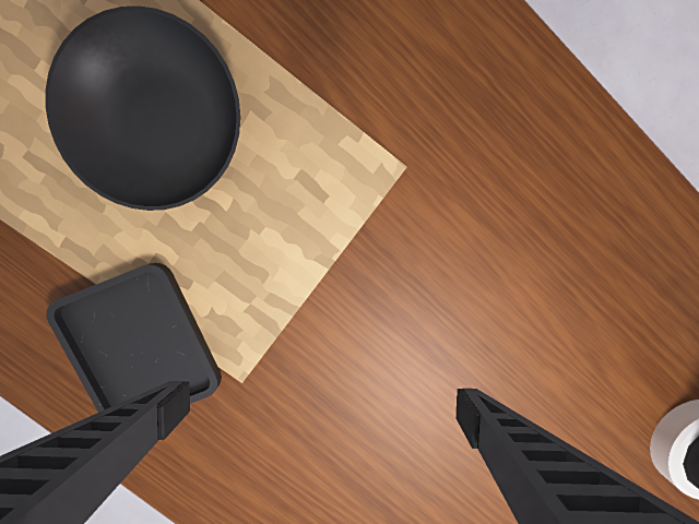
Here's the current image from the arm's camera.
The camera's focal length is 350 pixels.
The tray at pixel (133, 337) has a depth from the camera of 311 mm.
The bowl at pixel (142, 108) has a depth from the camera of 279 mm.
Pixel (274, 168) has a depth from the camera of 291 mm.
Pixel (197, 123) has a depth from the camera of 281 mm.
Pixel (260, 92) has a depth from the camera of 281 mm.
